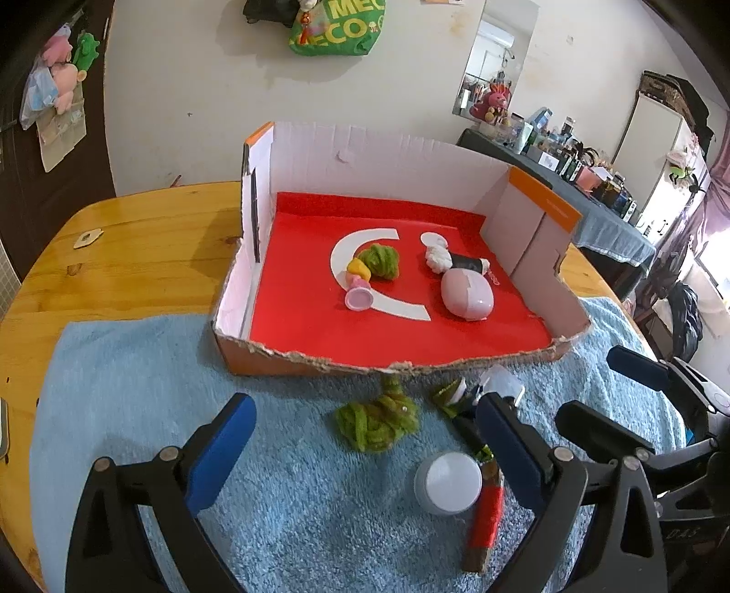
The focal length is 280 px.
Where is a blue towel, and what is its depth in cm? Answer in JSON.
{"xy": [308, 513], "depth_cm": 11.8}
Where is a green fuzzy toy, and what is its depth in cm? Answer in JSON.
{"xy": [381, 260], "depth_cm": 22.3}
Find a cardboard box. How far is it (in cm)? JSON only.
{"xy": [528, 225], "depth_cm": 25.8}
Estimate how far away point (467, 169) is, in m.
0.276
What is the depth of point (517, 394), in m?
0.174
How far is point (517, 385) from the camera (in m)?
0.178
